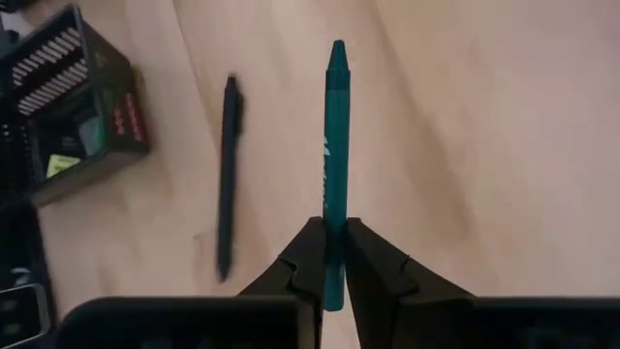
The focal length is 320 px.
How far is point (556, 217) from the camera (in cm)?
16.2
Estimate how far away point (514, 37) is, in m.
0.174
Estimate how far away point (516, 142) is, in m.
0.170
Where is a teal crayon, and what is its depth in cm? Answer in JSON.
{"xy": [339, 74], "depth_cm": 9.2}
